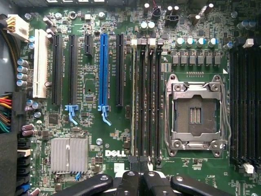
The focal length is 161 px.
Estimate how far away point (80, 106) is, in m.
0.209
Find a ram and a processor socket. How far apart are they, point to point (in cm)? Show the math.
Ram: pixel (134, 102), depth ≈ 20.5 cm
Processor socket: pixel (195, 114), depth ≈ 20.1 cm
Offset in the image plane ≈ 7.8 cm
Depth offset = 20.5 − 20.1 = 0.4 cm
Straight-line distance = √(offset in the image plane² + depth offset²) = √(7.8² + 0.4²) = 7.8 cm
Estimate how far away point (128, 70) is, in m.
0.209
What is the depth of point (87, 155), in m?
0.205
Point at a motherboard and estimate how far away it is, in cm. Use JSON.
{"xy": [91, 87], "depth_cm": 21.0}
